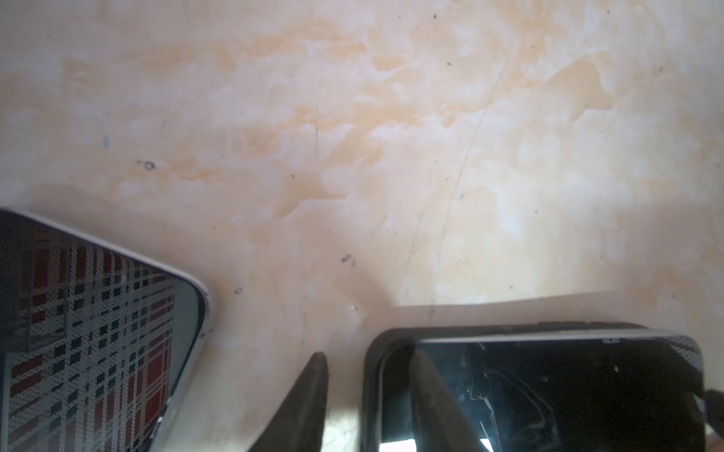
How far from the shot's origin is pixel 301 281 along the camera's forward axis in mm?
99

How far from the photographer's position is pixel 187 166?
93 millimetres

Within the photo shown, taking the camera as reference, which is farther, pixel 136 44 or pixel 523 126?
pixel 523 126

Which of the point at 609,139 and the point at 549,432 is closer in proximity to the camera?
the point at 549,432

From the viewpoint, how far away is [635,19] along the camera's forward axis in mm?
138

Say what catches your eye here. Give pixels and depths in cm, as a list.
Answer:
- black case [370,391]: 9.7 cm
- silver-edged phone [568,391]: 11.0 cm

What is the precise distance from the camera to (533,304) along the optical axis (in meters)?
0.119

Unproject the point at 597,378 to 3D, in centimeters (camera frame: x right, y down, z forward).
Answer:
(10.1, 6.4, 11.2)

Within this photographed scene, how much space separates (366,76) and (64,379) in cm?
13.8

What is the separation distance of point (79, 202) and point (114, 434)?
70mm

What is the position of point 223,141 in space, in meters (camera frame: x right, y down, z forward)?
(-0.054, -0.029, 0.096)

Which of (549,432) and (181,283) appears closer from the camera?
(181,283)

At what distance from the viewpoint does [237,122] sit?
0.097 metres

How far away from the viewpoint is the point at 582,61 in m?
0.130

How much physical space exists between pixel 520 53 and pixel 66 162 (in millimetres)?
189

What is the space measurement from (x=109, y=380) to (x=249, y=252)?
0.170 feet

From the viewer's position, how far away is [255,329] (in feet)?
0.313

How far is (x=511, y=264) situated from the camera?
4.62 inches
